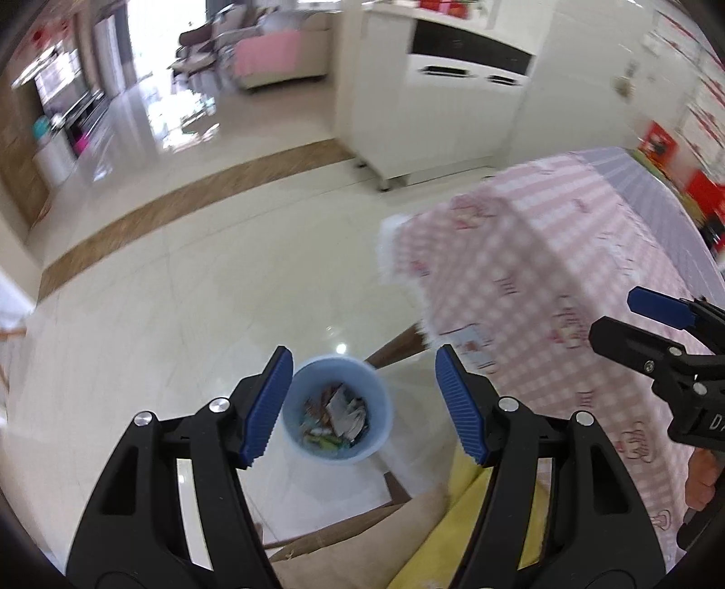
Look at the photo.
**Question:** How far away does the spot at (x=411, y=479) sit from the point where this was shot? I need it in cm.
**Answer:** 65.5 cm

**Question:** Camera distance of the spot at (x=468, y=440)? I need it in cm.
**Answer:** 7.1 cm

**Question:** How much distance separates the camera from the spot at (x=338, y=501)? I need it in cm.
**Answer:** 60.0 cm

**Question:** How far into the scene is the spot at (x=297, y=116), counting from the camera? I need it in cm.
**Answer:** 170.9 cm

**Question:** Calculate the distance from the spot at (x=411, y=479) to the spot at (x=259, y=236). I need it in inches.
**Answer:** 40.4 in

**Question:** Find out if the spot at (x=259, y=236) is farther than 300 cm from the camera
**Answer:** no

